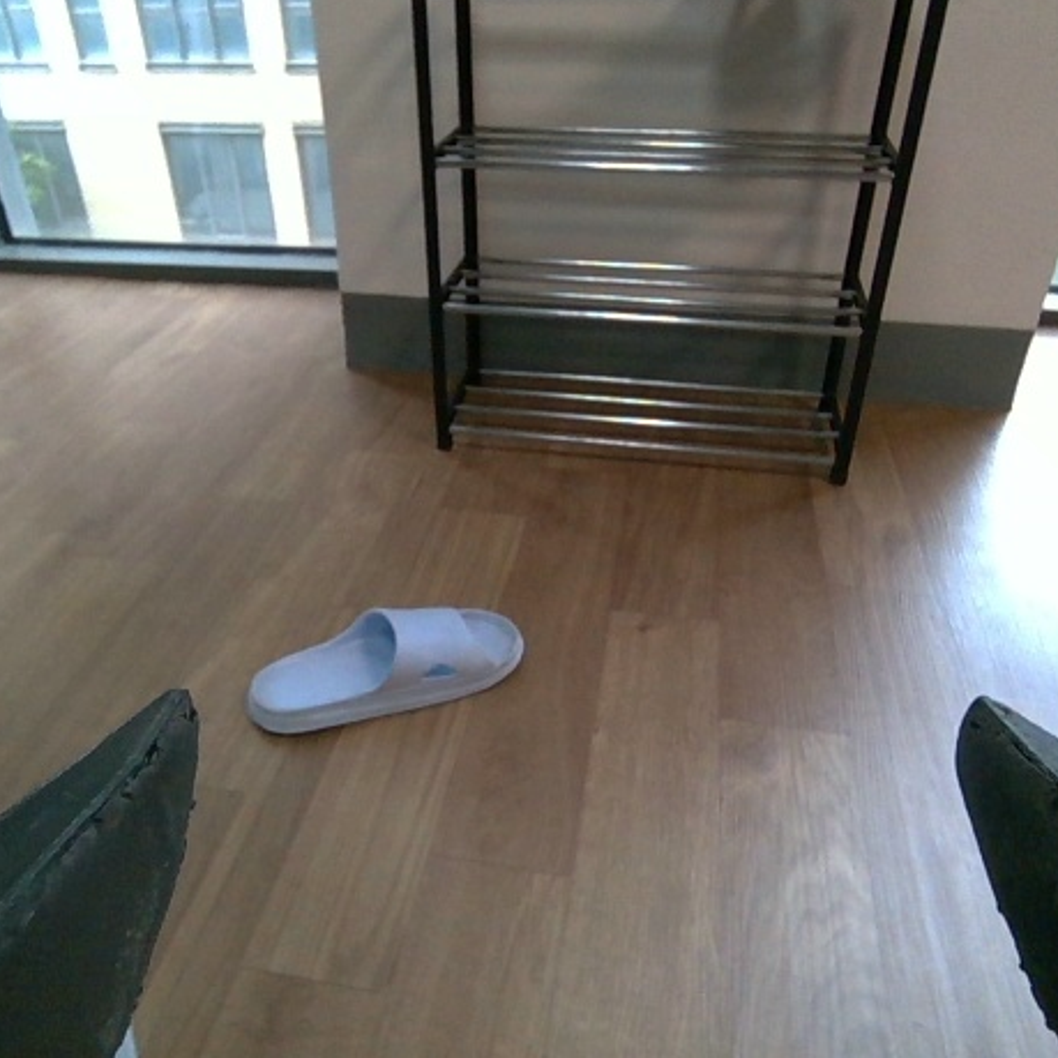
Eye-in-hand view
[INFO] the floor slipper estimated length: 9.7 in.
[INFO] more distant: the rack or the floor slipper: The rack.
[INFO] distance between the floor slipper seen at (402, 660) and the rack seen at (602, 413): 23.7 in.
